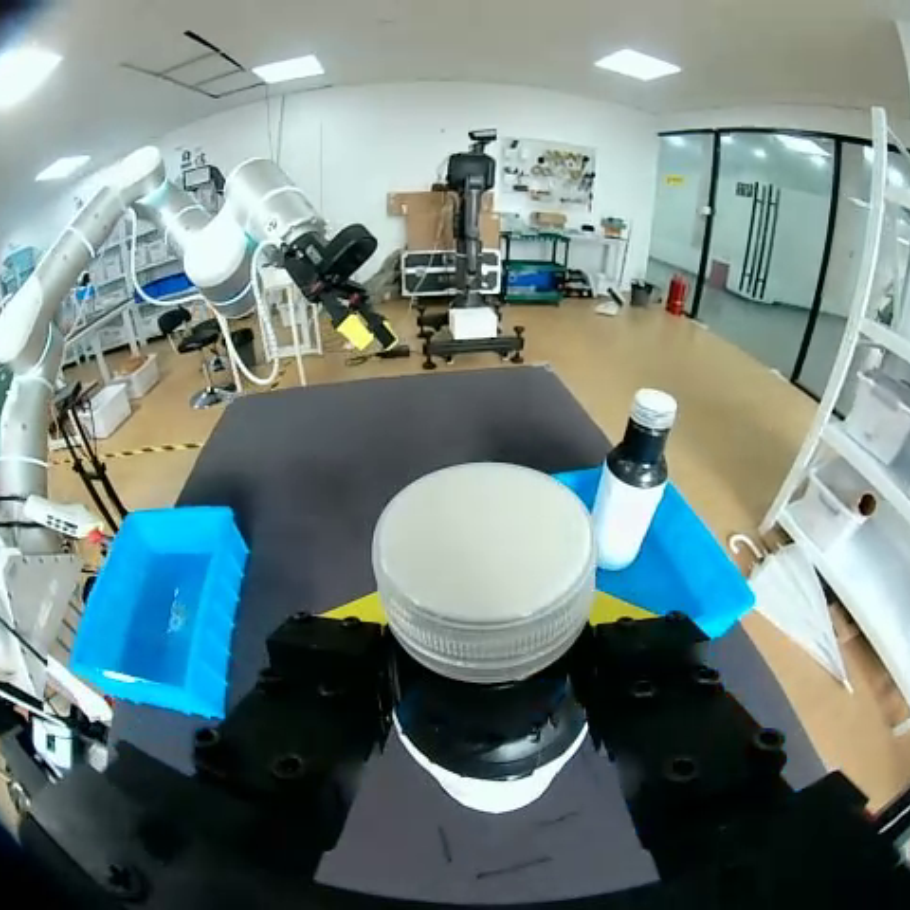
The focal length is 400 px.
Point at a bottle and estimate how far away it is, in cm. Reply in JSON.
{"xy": [636, 469], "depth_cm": 34.5}
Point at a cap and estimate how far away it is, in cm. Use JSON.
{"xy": [653, 408], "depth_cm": 32.1}
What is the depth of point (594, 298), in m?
4.315
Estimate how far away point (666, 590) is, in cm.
39.5
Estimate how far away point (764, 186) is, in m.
2.596
